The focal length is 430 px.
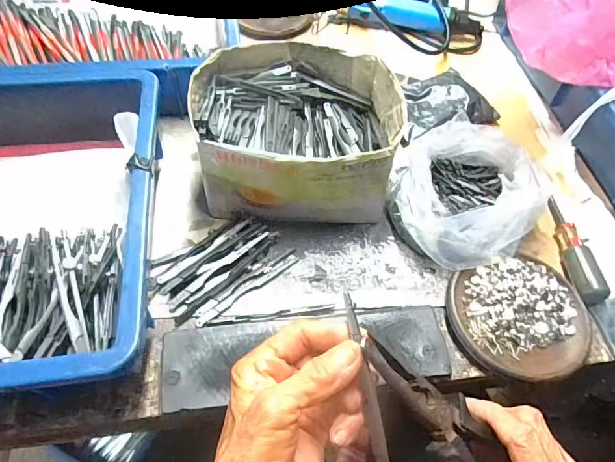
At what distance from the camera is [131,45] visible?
464 millimetres

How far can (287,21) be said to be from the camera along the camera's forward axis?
0.575 m

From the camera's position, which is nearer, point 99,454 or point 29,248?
point 29,248

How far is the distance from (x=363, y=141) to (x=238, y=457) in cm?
28.0

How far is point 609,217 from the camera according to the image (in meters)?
0.426

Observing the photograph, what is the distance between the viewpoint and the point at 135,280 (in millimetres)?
283

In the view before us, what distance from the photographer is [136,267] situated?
0.951 ft

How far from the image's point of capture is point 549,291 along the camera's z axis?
0.357 metres

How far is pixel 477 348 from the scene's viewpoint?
0.330 metres

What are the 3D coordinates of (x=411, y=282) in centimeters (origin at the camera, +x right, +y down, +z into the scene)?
(9.2, 4.5, 37.6)

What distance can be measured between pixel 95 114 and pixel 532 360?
45.3 cm

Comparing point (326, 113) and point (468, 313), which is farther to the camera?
point (326, 113)

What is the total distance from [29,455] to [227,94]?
2.703 ft

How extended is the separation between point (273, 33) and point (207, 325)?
15.82 inches

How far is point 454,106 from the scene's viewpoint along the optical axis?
19.02 inches

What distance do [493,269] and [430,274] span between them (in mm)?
53

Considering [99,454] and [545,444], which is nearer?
[545,444]

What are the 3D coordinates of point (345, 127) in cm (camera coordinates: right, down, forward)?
(3.6, -9.6, 39.8)

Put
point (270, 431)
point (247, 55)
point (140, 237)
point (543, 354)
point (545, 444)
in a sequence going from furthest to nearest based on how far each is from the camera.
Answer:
point (247, 55), point (543, 354), point (140, 237), point (545, 444), point (270, 431)

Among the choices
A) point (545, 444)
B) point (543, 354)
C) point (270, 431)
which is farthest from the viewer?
point (543, 354)

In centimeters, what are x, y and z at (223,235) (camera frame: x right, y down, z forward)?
(-7.5, 0.4, 38.0)

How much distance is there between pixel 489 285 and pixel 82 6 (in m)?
0.505

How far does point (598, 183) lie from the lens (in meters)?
0.457
